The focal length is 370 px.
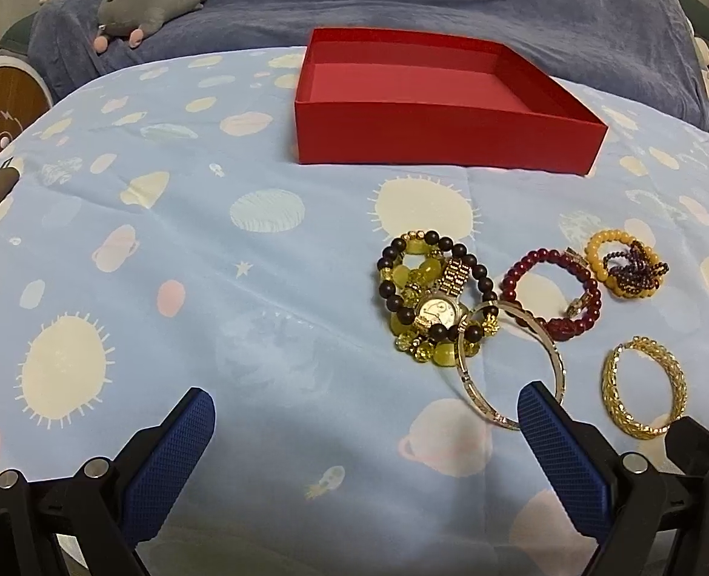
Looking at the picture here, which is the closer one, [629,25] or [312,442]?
[312,442]

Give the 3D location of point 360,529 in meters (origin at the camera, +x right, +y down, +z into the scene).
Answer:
(0.002, 0.087, 0.114)

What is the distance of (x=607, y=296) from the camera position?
0.184m

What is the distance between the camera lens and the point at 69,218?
21.8 centimetres

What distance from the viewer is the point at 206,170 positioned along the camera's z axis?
0.248m

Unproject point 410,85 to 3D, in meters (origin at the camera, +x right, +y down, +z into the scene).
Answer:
(0.059, -0.217, 0.356)

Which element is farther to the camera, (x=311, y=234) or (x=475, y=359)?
(x=311, y=234)

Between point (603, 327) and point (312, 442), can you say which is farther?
point (603, 327)

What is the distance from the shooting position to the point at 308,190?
233 mm

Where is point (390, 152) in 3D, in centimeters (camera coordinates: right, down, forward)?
(2.5, -9.4, 24.6)

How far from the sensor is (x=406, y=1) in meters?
0.910

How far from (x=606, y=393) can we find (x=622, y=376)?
19 mm

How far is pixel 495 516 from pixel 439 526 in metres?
0.022

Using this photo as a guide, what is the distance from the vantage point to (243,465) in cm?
12.8

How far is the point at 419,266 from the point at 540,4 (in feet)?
4.295

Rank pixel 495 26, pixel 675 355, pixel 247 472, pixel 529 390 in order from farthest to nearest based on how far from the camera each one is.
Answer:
pixel 495 26, pixel 675 355, pixel 247 472, pixel 529 390

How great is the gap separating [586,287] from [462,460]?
0.127 m

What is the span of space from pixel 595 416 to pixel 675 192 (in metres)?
0.297

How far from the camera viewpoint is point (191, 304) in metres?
0.174

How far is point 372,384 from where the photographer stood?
15.2 centimetres

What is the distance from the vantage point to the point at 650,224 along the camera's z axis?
0.228m

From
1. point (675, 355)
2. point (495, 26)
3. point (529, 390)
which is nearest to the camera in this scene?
point (529, 390)

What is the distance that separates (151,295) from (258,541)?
0.131m
